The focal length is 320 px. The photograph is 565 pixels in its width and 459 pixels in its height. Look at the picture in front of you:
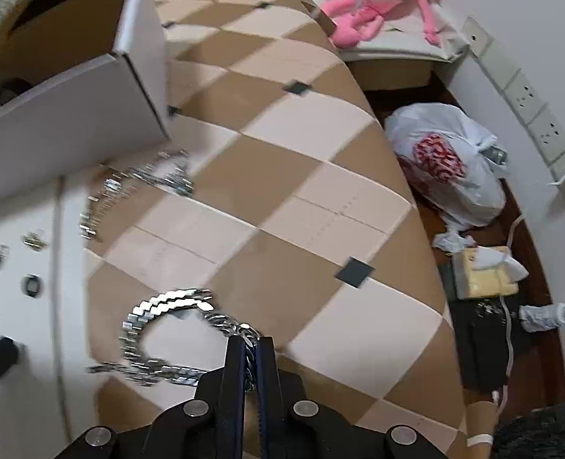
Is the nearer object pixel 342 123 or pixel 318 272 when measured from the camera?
pixel 318 272

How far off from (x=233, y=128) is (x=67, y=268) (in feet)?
0.405

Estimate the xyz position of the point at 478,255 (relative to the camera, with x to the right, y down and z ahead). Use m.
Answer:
(0.367, 0.036, 0.505)

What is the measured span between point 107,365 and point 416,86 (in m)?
0.815

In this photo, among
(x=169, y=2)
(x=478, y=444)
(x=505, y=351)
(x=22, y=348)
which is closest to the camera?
(x=22, y=348)

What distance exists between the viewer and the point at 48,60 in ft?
0.587

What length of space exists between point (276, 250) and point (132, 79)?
107mm

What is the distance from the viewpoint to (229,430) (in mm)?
62

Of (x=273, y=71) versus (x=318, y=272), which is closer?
(x=318, y=272)

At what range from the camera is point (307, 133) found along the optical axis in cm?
17.2

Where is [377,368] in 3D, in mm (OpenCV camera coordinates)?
(44, 61, 127)

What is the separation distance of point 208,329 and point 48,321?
9.5cm

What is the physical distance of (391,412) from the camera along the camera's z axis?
4.70 inches

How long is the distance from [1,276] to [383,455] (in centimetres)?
22.3

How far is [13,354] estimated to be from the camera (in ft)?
0.383

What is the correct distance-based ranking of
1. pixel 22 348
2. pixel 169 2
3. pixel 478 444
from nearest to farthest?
pixel 22 348, pixel 478 444, pixel 169 2

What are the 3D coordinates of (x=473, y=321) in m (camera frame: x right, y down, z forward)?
(0.387, 0.169, 0.528)

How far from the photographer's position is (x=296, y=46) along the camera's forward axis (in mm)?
203

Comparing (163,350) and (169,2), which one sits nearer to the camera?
(163,350)

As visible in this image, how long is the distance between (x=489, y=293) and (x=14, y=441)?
0.687 meters

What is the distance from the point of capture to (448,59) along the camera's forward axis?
58.8 cm

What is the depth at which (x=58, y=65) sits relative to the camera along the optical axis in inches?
7.42

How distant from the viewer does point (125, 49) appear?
0.355ft
